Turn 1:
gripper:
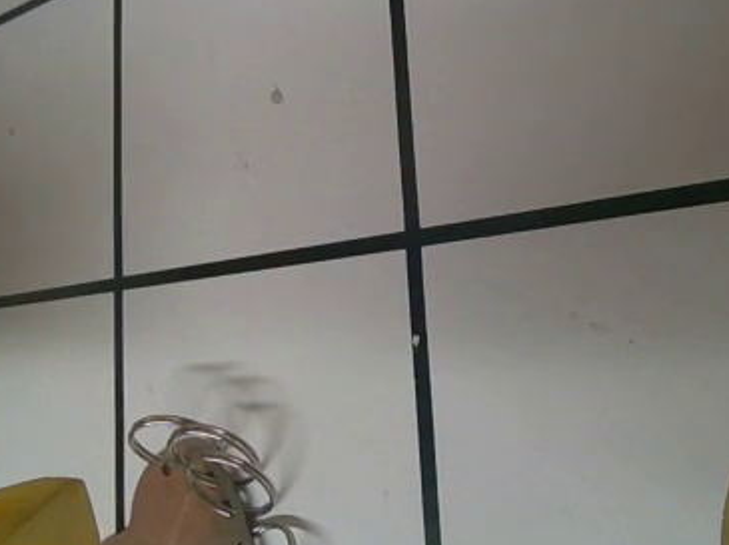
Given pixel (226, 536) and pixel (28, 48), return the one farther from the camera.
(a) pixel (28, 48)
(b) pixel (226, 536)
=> a
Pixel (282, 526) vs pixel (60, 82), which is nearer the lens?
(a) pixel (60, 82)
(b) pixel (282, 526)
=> b
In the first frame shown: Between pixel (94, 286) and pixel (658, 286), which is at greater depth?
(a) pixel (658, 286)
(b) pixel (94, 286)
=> b
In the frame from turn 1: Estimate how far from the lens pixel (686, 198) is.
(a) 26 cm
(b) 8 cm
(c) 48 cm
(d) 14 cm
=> d
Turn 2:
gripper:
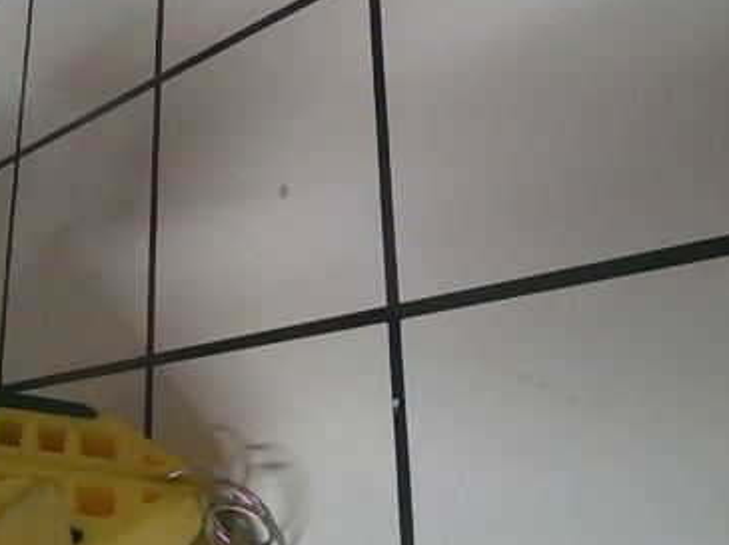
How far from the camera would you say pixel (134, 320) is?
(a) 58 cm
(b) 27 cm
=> b
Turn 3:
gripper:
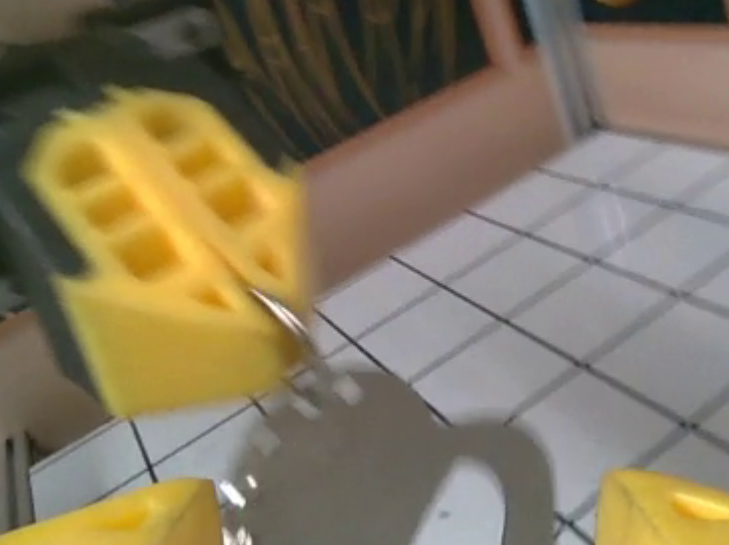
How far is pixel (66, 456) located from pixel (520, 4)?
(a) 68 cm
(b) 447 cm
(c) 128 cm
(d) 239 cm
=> a
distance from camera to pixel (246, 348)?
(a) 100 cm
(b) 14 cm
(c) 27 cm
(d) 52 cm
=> b
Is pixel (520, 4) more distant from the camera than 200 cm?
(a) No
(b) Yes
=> a
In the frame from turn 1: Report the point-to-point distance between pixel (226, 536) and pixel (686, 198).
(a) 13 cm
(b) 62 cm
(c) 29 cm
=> a
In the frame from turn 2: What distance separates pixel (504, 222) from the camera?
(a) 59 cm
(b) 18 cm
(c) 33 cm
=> b
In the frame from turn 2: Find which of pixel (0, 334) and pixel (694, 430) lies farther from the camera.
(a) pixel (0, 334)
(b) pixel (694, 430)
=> a
